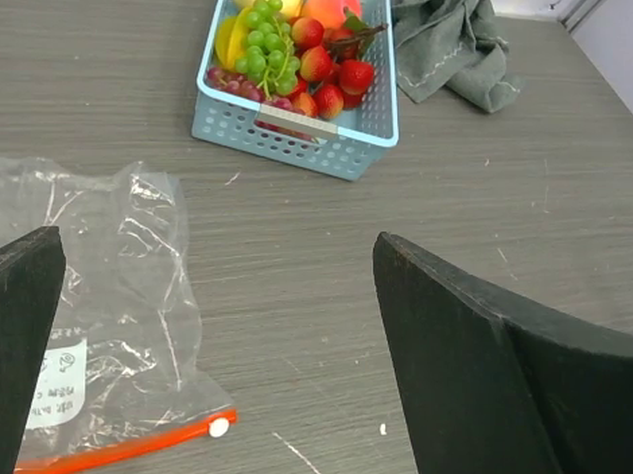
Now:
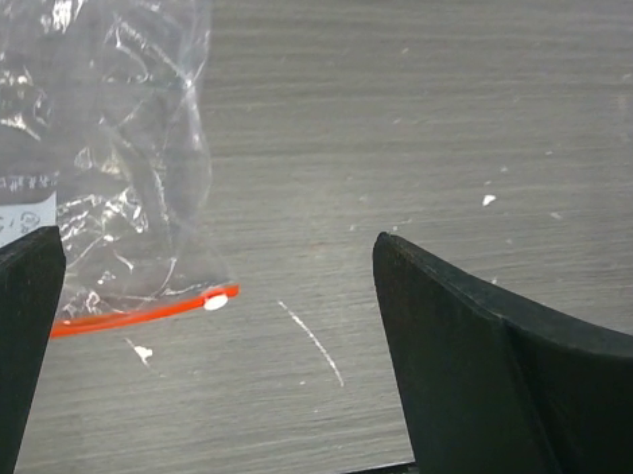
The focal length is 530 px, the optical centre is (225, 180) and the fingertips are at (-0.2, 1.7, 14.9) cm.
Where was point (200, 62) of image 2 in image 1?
[184, 246]
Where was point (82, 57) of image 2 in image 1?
[102, 246]
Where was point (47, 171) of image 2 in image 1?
[79, 324]
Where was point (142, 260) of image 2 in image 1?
[155, 391]
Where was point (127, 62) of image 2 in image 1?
[134, 244]
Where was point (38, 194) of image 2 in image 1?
[73, 340]
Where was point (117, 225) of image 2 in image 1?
[133, 362]
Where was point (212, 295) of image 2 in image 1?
[214, 418]
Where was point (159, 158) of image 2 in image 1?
[162, 309]
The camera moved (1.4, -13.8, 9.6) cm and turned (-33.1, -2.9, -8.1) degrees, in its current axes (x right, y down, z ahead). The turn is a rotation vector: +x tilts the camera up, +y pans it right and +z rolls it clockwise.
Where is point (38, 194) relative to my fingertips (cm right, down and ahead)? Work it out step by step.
In image 1: (73, 340)
Lens distortion: small
Corrected for the turn = (73, 340) rotated by (33.1, 2.9, 8.1) degrees = (102, 4)
Shift in y = 4 - 194 = -190 px
Pixels from centre = 4 - 180 = -176 px
Depth = (focal length · move down - pixels from centre · move ahead) / shift = (530 · (-13.8) - (-176) · 9.6) / (-190) = (-7314 - (-1689.6)) / (-190) = -5624.4 / (-190) = 29.6 cm
Right of the camera = (x - centre x) · depth / focal length = (38 - 225) · 29.6 / 530 = -10.4 cm
Down from the camera = (y - centre y) · depth / focal length = (194 - 180) · 29.6 / 530 = 0.8 cm
From the fingertips = (right, down, depth) - fingertips = (-10.4, 0.8, 29.6) - (-0.2, 1.7, 14.9) = (-10.2, -0.9, 14.7) cm
If I closed now, would that point be between the fingertips? no
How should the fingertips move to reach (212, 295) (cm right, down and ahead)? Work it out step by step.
In image 1: (214, 418)
Lens distortion: small
Corrected for the turn = (214, 418) rotated by (33.1, 2.9, 8.1) degrees = (232, 96)
Shift in y = 96 - 295 = -199 px
Pixels from centre = 96 - 180 = -84 px
Depth = (focal length · move down - pixels from centre · move ahead) / shift = (530 · (-13.8) - (-84) · 9.6) / (-199) = (-7314 - (-806.4)) / (-199) = -6507.6 / (-199) = 32.7 cm
Right of the camera = (x - centre x) · depth / focal length = (212 - 225) · 32.7 / 530 = -0.8 cm
Down from the camera = (y - centre y) · depth / focal length = (295 - 180) · 32.7 / 530 = 7.1 cm
From the fingertips = (right, down, depth) - fingertips = (-0.8, 7.1, 32.7) - (-0.2, 1.7, 14.9) = (-0.6, 5.4, 17.8) cm
If I closed now, would that point be between the fingertips? no
